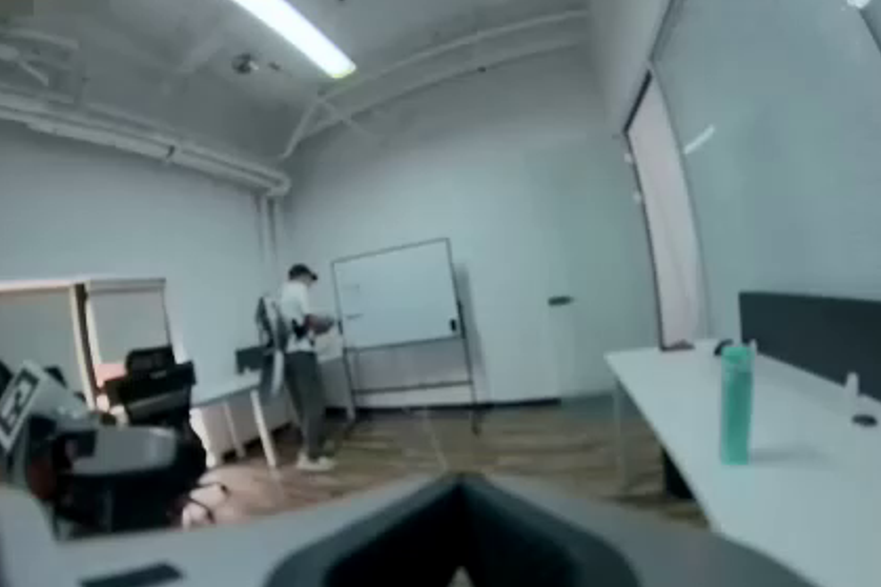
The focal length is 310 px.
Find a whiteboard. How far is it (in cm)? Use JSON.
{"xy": [398, 295], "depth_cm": 274.7}
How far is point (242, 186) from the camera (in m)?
3.205
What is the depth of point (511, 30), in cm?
241.0
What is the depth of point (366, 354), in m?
3.530
